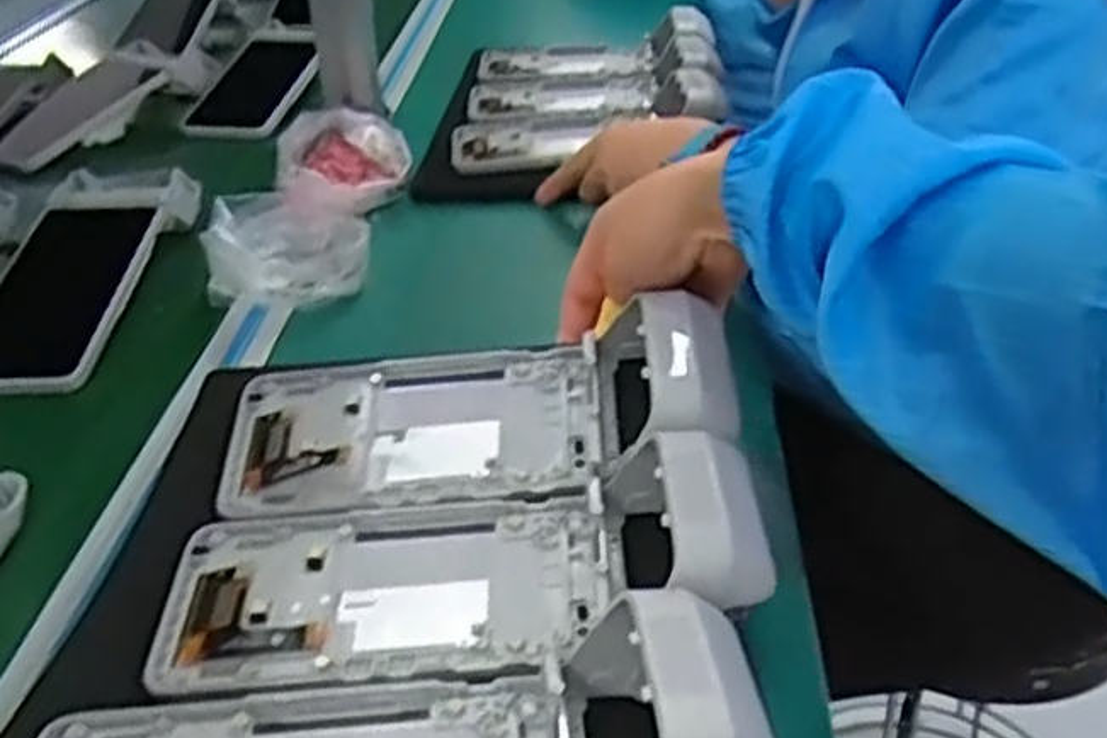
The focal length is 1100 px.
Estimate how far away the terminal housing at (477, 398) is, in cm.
49.5
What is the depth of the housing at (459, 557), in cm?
41.5
